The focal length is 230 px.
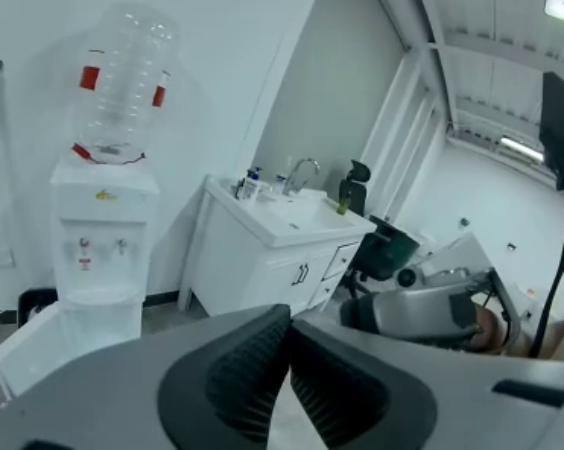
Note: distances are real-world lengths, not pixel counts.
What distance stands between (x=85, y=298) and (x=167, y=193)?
1.759ft

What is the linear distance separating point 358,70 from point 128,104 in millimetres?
1783

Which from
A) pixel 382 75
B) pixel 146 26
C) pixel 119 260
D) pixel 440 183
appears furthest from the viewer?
pixel 440 183

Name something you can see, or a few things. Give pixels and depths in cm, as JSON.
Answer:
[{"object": "dispenser", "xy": [101, 233], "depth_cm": 58.6}]

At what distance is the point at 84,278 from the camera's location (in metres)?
0.61

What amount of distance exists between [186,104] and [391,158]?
9.335 feet

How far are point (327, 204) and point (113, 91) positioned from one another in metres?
1.44

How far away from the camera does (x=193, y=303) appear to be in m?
1.36

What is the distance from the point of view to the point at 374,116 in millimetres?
2145

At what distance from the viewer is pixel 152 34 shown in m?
0.44

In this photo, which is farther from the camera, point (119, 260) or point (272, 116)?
point (272, 116)

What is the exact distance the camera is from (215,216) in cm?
102.9

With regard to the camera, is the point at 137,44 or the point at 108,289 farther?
the point at 108,289

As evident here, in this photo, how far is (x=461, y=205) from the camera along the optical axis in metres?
4.01

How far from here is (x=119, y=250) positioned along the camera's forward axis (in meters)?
0.65

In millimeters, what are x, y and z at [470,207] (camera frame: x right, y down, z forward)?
(3866, -309, 3901)

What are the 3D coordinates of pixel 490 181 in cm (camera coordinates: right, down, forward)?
(420.6, -81.7, 361.2)

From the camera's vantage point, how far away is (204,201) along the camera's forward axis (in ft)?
3.50
